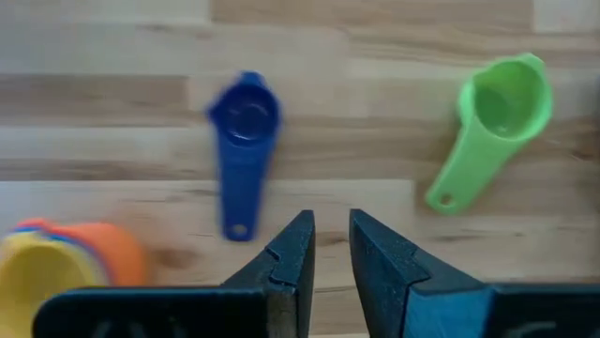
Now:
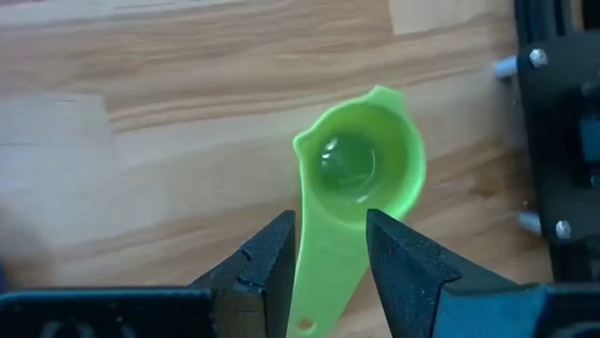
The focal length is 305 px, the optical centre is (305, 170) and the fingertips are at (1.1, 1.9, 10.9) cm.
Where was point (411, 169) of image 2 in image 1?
[534, 115]
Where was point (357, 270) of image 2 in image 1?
[493, 166]
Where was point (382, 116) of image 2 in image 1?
[522, 77]
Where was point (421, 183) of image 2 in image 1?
[544, 123]
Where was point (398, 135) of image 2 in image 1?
[530, 93]
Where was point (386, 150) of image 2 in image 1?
[515, 104]
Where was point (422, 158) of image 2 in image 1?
[548, 106]
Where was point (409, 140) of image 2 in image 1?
[538, 96]
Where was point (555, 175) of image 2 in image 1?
out of view
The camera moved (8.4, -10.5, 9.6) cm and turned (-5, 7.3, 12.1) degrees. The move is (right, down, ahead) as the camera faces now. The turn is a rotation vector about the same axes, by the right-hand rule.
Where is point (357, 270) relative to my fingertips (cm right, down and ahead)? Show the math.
Same point in image 1: (493, 166)
Lens distortion: small
With the camera's turn undone = (493, 166) rotated by (5, -7.3, -12.1) degrees = (437, 107)
Shift in y = 107 − 270 = -163 px
Pixels from centre = 107 − 170 = -63 px
Depth = (focal length × move down − pixels from centre × move ahead) / shift = (305 × (-10.5) − (-63) × 9.6) / (-163) = (-3202.5 − (-604.8)) / (-163) = -2597.7 / (-163) = 15.9 cm
Right of the camera = (x − centre x) × depth / focal length = (357 − 305) × 15.9 / 305 = 2.7 cm
Down from the camera = (y − centre y) × depth / focal length = (270 − 170) × 15.9 / 305 = 5.2 cm
Offset = (right, down, depth) − fingertips = (2.7, 5.2, 15.9) − (1.1, 1.9, 10.9) = (1.6, 3.3, 5.0) cm
Between the fingers? no
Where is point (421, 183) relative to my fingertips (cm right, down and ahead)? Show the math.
Same point in image 1: (544, 123)
Lens distortion: small
With the camera's turn undone = (544, 123) rotated by (5, -7.3, -12.1) degrees = (475, 58)
Shift in y = 58 − 183 = -125 px
Pixels from centre = 58 − 170 = -112 px
Depth = (focal length × move down − pixels from centre × move ahead) / shift = (305 × (-10.5) − (-112) × 9.6) / (-125) = (-3202.5 − (-1075.2)) / (-125) = -2127.3 / (-125) = 17.0 cm
Right of the camera = (x − centre x) × depth / focal length = (421 − 305) × 17.0 / 305 = 6.5 cm
Down from the camera = (y − centre y) × depth / focal length = (183 − 170) × 17.0 / 305 = 0.7 cm
Offset = (right, down, depth) − fingertips = (6.5, 0.7, 17.0) − (1.1, 1.9, 10.9) = (5.4, -1.2, 6.1) cm
Between the fingers? no
